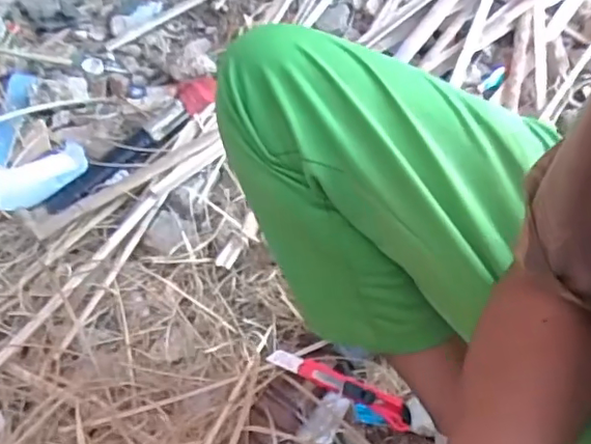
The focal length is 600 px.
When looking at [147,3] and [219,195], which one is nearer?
[219,195]

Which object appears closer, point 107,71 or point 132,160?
point 132,160

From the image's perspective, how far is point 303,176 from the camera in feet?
1.694

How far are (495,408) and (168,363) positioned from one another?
487 millimetres

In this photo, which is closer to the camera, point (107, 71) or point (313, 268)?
point (313, 268)

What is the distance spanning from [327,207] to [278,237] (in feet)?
0.257

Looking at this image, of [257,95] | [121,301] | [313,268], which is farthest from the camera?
[121,301]

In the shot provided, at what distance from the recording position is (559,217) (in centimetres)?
30.8

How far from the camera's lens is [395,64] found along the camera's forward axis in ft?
1.679

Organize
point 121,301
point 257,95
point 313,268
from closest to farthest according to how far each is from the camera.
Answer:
1. point 257,95
2. point 313,268
3. point 121,301

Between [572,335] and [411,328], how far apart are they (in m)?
0.226

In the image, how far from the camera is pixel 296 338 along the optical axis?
756 mm

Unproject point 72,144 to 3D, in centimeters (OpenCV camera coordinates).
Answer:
(-33.4, -11.4, 91.8)

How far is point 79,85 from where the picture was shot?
1.011 metres

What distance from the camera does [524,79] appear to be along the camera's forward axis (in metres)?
0.935

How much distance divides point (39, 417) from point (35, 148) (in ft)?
1.459

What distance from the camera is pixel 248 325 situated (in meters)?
0.760

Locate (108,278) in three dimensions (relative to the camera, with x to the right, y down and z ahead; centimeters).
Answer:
(-23.7, 7.3, 76.6)

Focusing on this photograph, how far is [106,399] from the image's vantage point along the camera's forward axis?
0.687 meters

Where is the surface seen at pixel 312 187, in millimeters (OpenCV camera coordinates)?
(15, -29, 512)

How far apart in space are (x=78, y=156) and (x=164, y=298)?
0.274 meters

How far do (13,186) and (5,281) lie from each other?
0.143 metres

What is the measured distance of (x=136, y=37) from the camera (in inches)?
42.54
